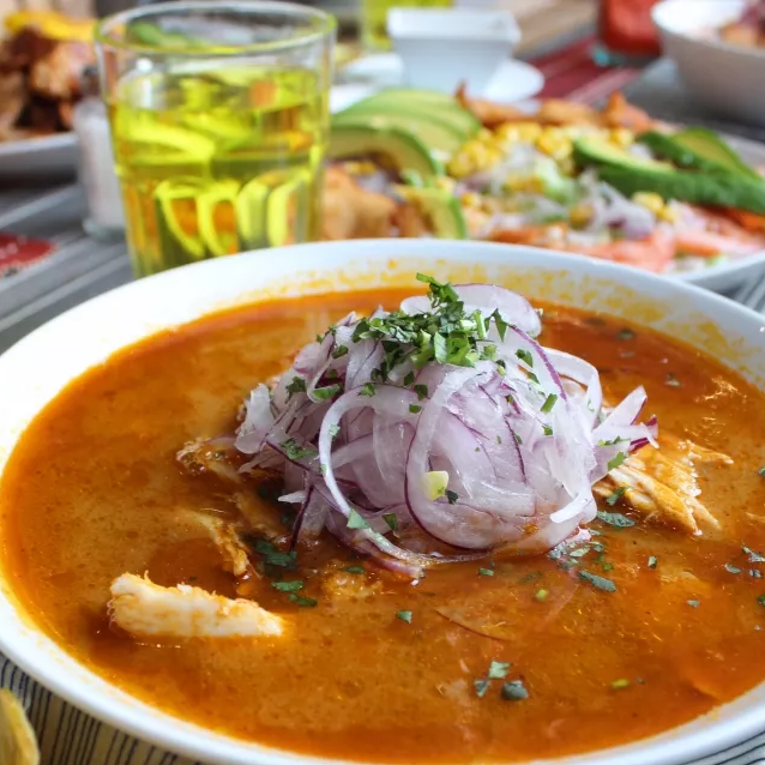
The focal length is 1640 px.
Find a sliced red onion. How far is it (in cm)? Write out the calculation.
Pixel: (441, 443)
Edges: (236, 446), (654, 435)
Apparent size = sqrt((654 - 236)^2 + (446 - 435)^2) = 418 px
Actual size: about 10.0 cm
Distance = focal length * actual size / apparent size = 1640 * 10.0 / 418 = 39.2 cm
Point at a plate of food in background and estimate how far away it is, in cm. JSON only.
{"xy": [572, 182], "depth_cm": 62.6}
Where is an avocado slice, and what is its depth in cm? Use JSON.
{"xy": [691, 182], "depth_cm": 60.5}
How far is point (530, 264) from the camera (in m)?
0.47
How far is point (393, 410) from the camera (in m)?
0.39
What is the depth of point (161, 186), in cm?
52.8
